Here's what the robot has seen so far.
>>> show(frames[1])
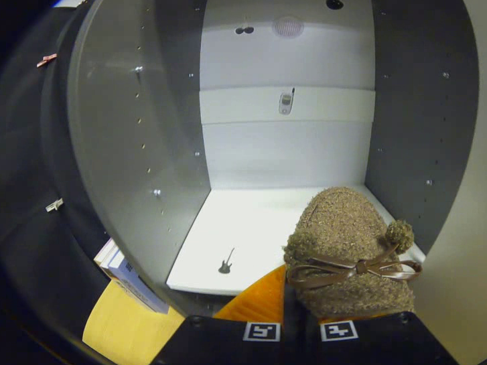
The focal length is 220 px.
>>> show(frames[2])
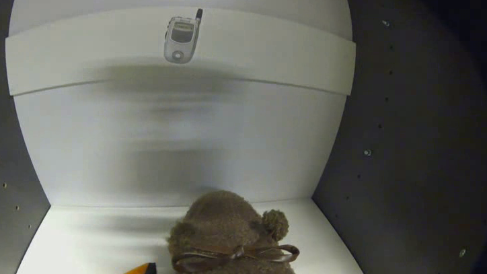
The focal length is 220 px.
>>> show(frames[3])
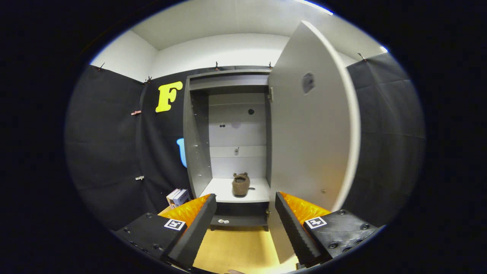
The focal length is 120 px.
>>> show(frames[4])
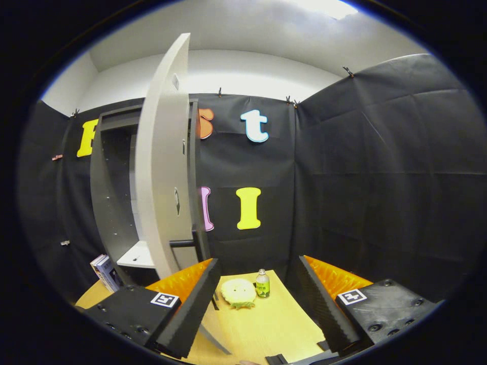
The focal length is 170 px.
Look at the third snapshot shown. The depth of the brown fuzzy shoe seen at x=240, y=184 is 545 mm.
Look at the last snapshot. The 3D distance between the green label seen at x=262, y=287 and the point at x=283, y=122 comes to 1152 mm.
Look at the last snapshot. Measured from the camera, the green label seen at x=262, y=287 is 589 mm away.
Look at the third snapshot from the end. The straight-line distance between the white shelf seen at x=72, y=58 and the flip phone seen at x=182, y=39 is 93 mm.
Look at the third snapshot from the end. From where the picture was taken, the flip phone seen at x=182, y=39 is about 158 mm away.
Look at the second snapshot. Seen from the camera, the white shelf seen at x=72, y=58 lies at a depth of 132 mm.
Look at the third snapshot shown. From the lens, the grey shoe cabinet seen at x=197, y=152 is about 564 mm away.
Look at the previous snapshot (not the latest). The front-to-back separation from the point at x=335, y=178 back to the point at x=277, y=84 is 237 mm.
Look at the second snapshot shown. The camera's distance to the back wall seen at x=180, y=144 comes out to 198 mm.
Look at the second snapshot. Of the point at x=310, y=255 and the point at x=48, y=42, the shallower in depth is the point at x=48, y=42.
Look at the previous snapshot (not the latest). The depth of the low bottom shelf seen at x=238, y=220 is 551 mm.
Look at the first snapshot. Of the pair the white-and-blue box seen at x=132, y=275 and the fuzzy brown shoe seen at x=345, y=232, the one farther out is the white-and-blue box.
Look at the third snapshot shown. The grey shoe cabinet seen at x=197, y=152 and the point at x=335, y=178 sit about 561 mm from each other.
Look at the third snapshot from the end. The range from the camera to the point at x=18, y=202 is 117 mm.
